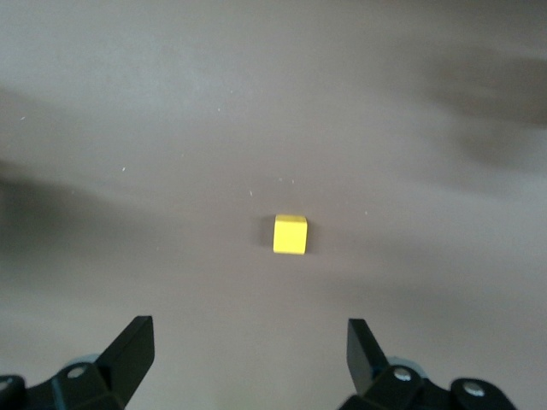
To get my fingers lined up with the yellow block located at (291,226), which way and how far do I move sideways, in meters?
right by 0.039
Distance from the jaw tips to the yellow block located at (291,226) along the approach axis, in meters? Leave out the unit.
0.351
